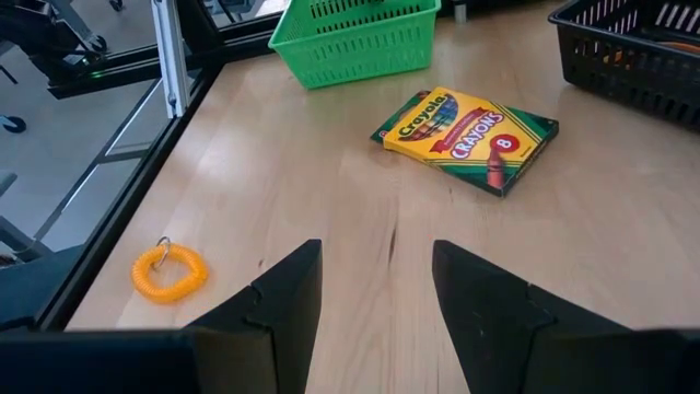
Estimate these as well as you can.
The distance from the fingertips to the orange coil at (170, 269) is 7.9 in.
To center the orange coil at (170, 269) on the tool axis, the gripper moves 5.4 in to the left and 3.3 in down.
